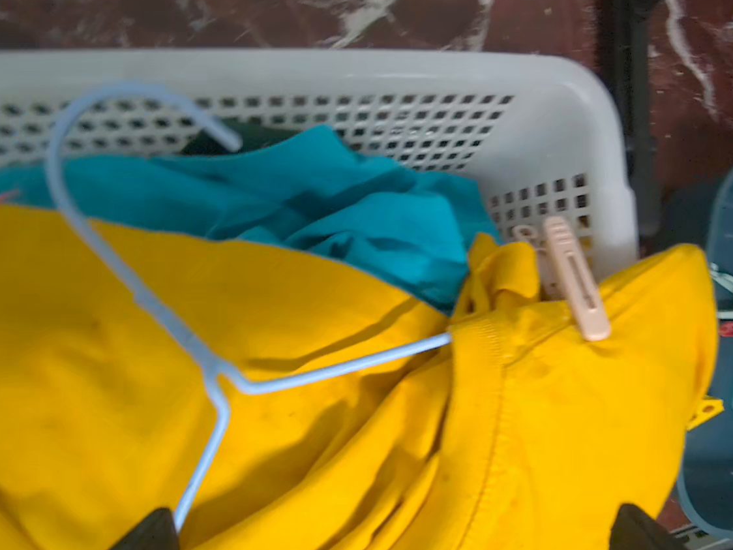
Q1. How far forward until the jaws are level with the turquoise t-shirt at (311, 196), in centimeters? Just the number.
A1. 14.7

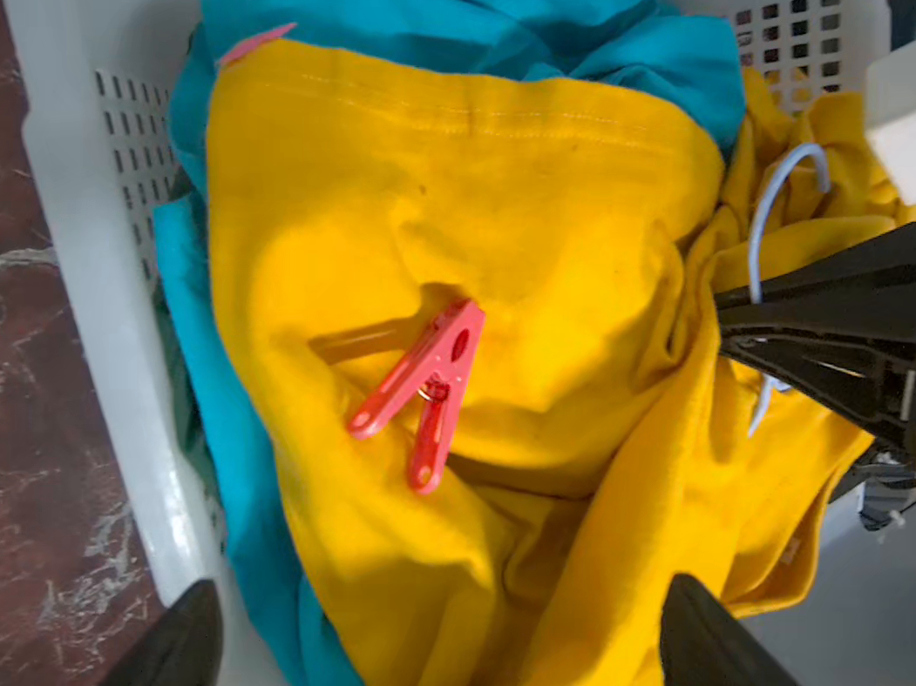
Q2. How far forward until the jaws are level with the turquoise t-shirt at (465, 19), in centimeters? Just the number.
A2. 17.7

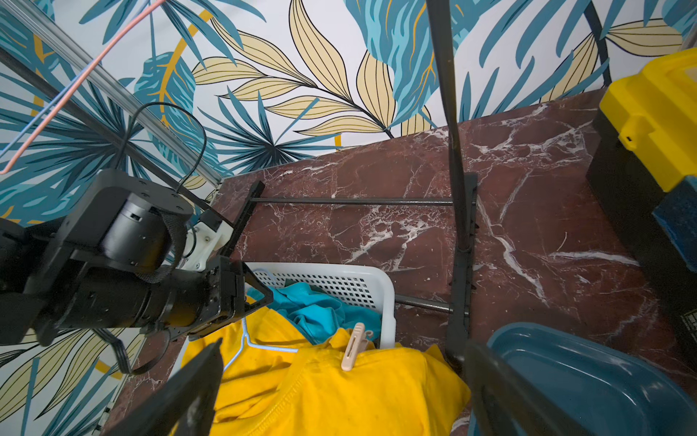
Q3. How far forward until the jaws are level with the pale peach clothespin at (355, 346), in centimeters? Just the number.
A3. 13.0

